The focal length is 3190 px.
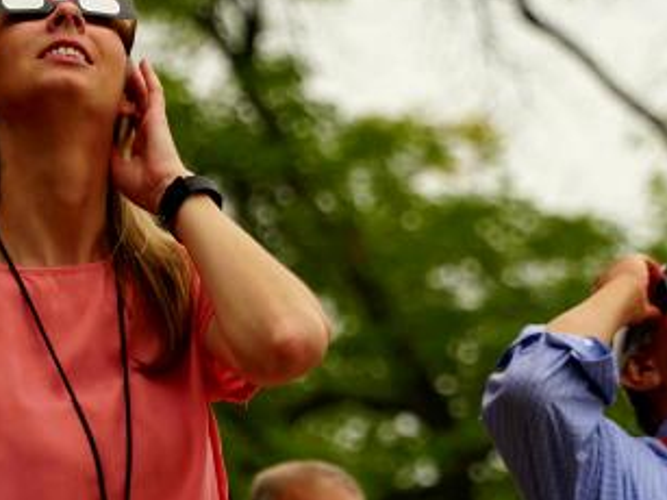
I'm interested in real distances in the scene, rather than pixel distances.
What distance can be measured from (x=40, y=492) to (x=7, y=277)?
346mm

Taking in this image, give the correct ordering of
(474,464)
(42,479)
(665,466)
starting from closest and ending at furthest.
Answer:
(42,479), (665,466), (474,464)

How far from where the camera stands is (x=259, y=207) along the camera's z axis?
22221 mm

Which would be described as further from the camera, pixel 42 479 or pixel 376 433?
pixel 376 433

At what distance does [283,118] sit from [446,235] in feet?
4.70

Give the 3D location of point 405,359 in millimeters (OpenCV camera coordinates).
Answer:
(490, 750, 21784)

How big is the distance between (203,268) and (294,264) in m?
17.8

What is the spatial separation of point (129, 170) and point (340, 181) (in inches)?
708

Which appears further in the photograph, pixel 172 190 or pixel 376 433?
pixel 376 433

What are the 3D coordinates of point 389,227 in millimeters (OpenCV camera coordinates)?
(401, -162, 22619)

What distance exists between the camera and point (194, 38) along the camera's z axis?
2305 cm

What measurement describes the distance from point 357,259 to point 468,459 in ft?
6.55

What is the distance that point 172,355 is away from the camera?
14.2 ft

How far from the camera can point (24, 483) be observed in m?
4.17

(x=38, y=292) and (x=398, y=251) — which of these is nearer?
(x=38, y=292)

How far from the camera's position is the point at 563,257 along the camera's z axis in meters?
22.2

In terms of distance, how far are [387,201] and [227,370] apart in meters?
18.5

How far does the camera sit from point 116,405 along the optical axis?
4246 mm

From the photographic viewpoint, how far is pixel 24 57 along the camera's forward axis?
14.6ft

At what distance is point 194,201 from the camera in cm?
437

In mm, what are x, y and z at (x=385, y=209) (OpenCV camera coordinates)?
(374, -288, 22842)

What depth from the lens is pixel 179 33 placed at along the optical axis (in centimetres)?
2301

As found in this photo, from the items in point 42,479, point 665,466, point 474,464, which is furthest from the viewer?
point 474,464
